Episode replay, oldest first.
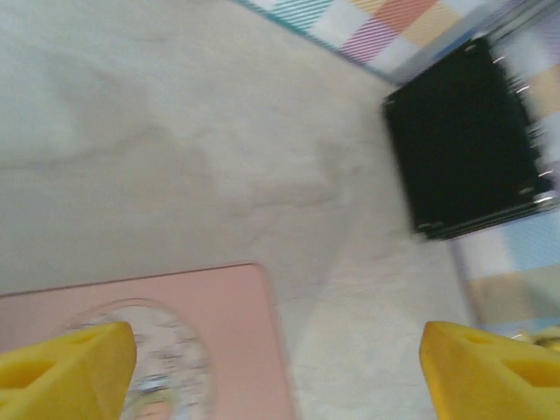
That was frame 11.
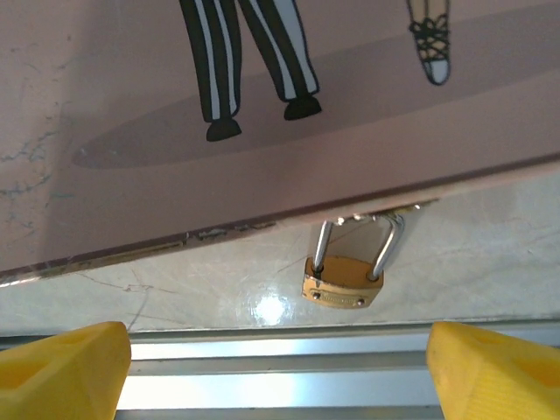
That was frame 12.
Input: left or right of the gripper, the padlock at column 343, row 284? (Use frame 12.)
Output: Right
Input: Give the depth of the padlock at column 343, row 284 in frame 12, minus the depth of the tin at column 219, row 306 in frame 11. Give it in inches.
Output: -5.2 inches
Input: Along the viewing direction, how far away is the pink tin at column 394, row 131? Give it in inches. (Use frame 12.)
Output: 2.3 inches
